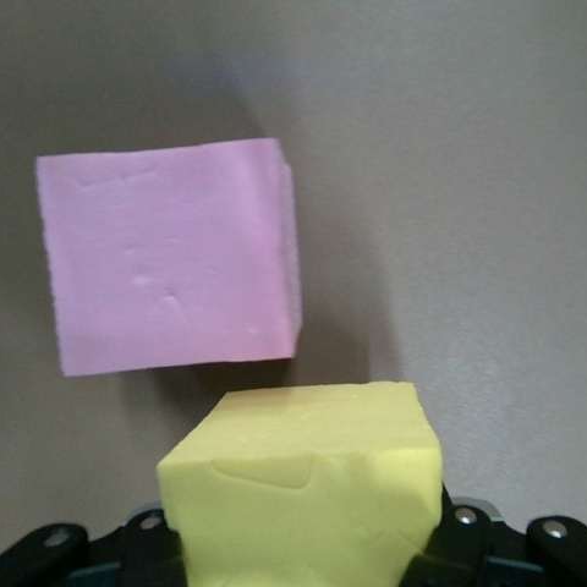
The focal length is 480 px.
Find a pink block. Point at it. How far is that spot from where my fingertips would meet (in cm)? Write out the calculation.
Where the fingertips would meet: pixel (321, 467), depth ≈ 16.4 cm
Pink block: pixel (171, 245), depth ≈ 12.3 cm
Ahead = object depth - fingertip depth = 12.3 - 16.4 = -4.1 cm
Right of the fingertips ≈ -3.6 cm
Down from the fingertips ≈ -7.3 cm
Total distance = sqrt(ahead^2 + right^2 + down^2) = sqrt((-4.1)^2 + (-3.6)^2 + (-7.3)^2) = 9.1 cm
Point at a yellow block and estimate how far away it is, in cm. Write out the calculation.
Pixel: (299, 486)
Edges: (160, 484), (440, 484)
Size in the image = 440 - 160 = 280 px
True size ≈ 6.2 cm
Depth = focal length * true size / size in the image = 480 * 6.2 / 280 = 10.6 cm
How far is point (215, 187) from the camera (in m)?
0.122
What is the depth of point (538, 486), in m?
0.199
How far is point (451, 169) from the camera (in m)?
0.182
